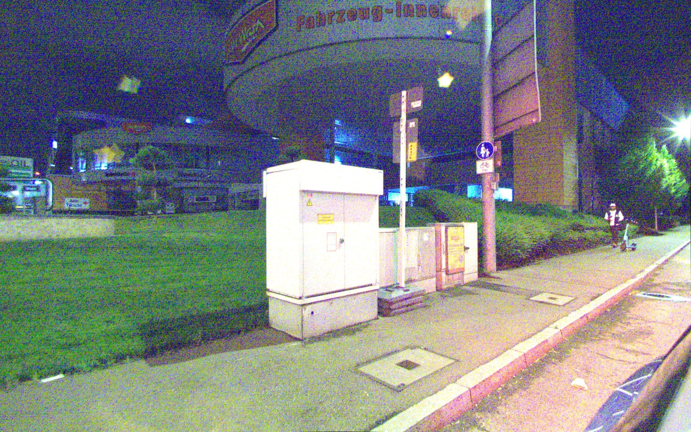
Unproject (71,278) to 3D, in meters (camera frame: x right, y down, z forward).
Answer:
(-3.60, 0.86, 4.77)

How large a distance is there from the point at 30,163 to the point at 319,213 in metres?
63.7

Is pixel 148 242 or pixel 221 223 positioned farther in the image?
pixel 221 223

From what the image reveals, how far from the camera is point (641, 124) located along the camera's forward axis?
28.9 metres

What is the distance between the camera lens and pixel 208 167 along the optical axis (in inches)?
1942

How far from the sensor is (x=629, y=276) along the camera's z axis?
7.85 meters

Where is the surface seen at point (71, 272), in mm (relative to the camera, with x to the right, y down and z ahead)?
(-3755, 809, 4977)

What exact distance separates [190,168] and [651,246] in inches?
1879

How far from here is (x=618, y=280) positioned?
24.2 feet

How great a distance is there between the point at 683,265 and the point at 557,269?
486cm

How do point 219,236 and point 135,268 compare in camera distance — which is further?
point 219,236

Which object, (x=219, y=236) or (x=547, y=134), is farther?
(x=547, y=134)

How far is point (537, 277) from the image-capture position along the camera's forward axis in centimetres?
751

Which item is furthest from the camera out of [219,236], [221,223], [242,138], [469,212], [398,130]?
[242,138]

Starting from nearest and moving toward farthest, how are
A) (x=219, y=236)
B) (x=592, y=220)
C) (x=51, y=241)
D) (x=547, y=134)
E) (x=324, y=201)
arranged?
(x=324, y=201) → (x=51, y=241) → (x=219, y=236) → (x=592, y=220) → (x=547, y=134)

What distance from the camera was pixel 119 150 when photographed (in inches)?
2123

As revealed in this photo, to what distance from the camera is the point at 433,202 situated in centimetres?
1517

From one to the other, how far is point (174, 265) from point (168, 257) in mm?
403

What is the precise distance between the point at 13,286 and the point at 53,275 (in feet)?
1.56

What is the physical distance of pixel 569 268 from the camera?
29.0 feet

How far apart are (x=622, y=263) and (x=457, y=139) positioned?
40483mm

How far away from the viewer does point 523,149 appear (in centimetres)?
2578

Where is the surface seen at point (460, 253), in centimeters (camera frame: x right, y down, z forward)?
(230, 77, 690)
